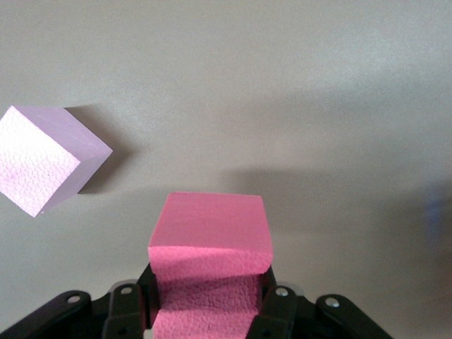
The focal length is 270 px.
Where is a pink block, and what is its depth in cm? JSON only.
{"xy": [51, 155], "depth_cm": 19.6}
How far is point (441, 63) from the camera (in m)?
0.24
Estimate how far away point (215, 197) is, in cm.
16.5
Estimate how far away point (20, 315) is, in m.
0.30
